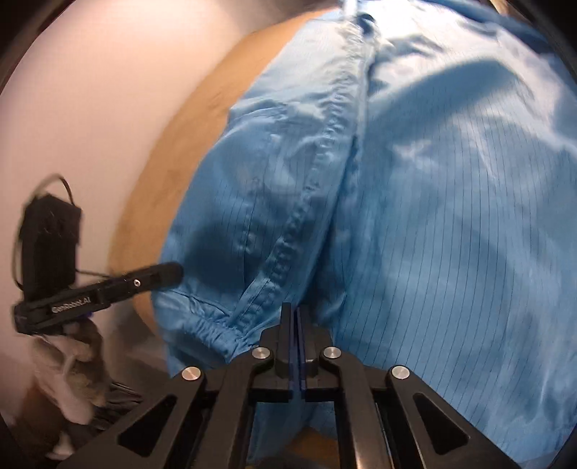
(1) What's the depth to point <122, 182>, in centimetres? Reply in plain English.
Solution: The z-distance from the camera to point <122, 182> is 34.8 centimetres.
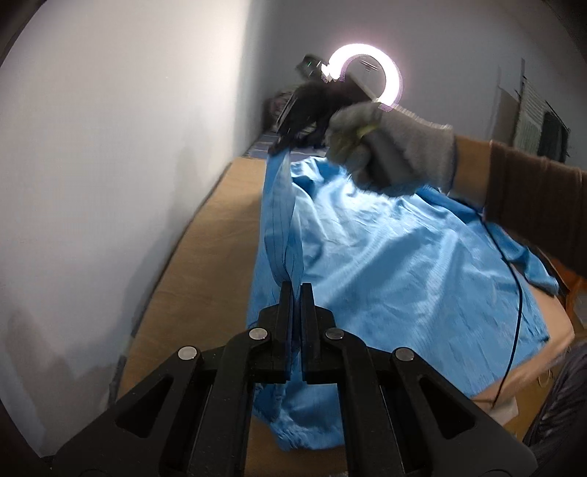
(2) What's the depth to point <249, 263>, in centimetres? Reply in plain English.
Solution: The z-distance from the camera to point <249, 263> is 32.8 centimetres.
